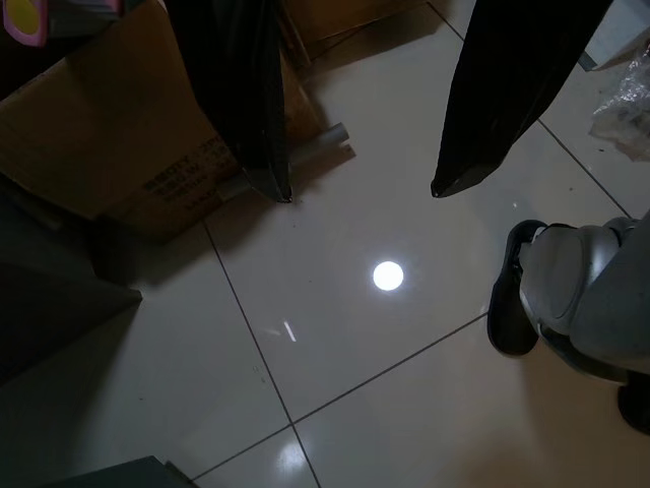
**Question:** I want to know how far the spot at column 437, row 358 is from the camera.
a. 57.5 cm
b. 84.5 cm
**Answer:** a. 57.5 cm

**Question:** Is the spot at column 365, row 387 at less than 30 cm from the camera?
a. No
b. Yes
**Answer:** a. No

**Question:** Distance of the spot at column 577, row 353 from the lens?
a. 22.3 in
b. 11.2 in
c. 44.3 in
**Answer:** b. 11.2 in

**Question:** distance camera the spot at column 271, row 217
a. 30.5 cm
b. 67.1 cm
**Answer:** b. 67.1 cm

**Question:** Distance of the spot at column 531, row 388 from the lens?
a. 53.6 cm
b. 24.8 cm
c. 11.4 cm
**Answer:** a. 53.6 cm

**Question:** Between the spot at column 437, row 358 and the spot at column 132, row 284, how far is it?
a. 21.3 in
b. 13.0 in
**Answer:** a. 21.3 in

